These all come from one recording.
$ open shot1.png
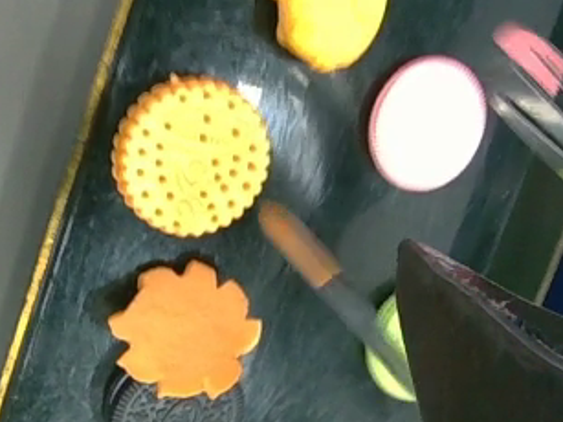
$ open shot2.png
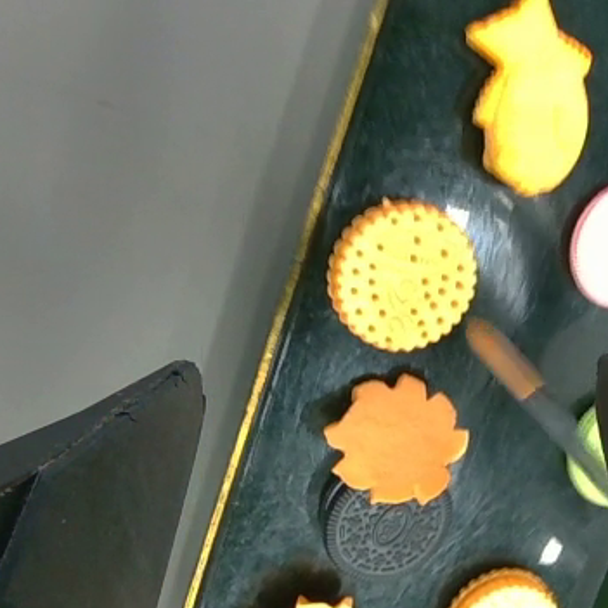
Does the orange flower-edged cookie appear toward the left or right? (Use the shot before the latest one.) Left
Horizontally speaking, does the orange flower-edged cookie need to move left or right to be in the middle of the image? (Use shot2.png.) Left
